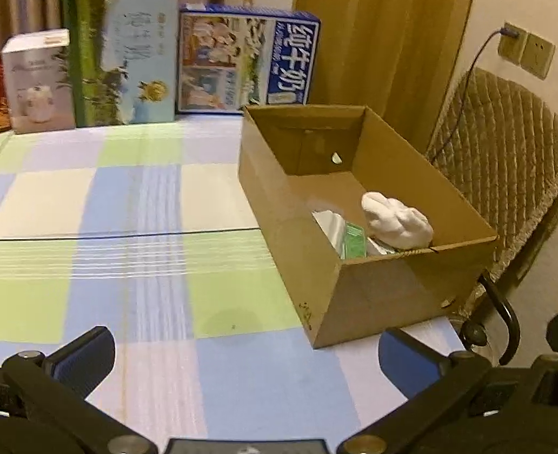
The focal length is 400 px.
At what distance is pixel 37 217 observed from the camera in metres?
0.509

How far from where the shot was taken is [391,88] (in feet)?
3.268

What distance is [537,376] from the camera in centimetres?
7.6

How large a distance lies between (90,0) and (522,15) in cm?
92.9

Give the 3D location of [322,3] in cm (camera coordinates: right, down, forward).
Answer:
(10.4, -49.4, 79.9)

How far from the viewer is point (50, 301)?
40.8cm

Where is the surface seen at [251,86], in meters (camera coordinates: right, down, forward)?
(-0.053, -0.286, 0.794)

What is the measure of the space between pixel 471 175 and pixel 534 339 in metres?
0.432

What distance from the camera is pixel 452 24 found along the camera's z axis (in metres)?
0.915

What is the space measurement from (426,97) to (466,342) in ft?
2.357

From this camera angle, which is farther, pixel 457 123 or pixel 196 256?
pixel 457 123

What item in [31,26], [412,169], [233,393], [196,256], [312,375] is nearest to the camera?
[233,393]

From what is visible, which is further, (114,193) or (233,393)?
(114,193)

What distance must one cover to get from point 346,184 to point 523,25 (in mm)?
628

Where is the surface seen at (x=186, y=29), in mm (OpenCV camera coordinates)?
(-170, -376, 690)

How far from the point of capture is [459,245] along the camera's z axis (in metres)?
0.387

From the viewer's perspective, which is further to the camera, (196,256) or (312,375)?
(196,256)

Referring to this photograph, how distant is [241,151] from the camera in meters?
0.603

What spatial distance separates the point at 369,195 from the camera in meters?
0.509

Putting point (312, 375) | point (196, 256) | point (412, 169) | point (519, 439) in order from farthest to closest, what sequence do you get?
point (412, 169) → point (196, 256) → point (312, 375) → point (519, 439)

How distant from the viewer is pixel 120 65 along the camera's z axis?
0.659 m

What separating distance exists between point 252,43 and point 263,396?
0.639 meters

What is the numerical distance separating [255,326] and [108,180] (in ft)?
1.138
